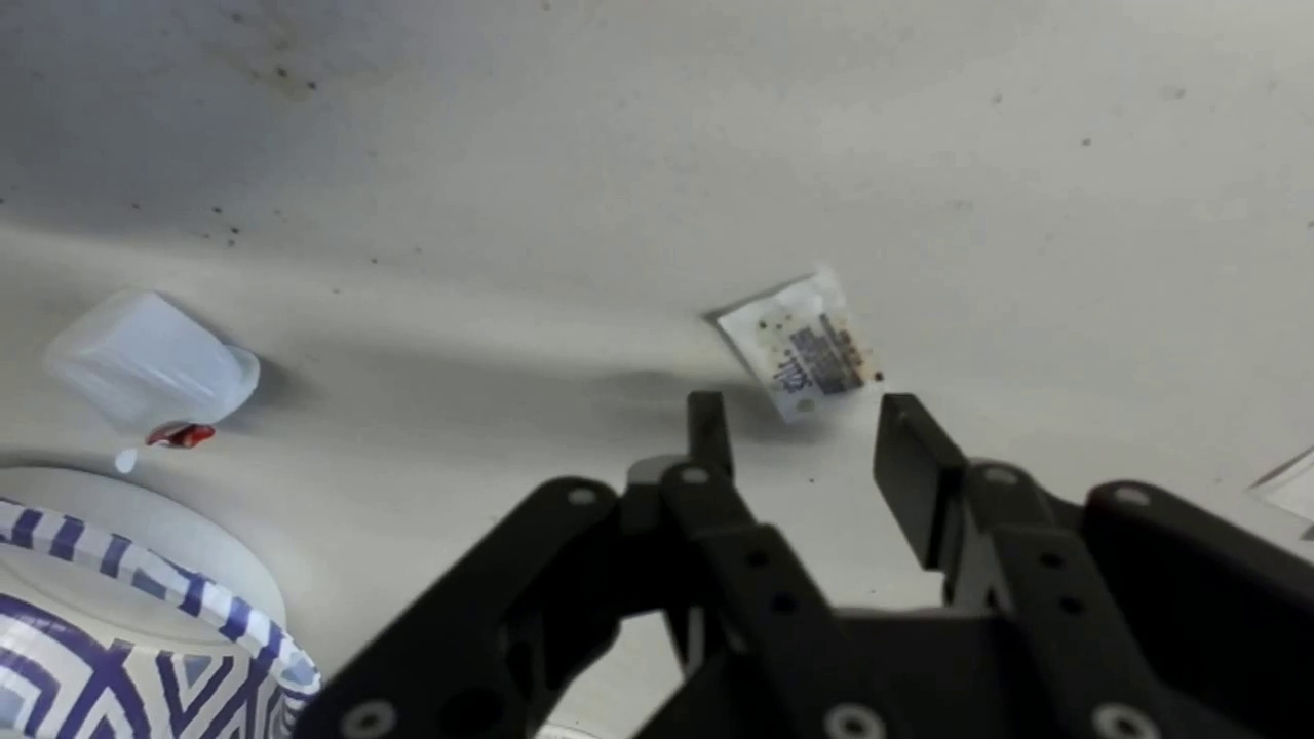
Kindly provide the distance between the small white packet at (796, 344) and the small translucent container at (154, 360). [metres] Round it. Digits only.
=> 0.14
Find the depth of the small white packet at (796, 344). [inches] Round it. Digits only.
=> 7
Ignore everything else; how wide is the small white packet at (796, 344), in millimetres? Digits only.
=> 26
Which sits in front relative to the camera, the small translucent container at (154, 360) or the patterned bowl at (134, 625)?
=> small translucent container
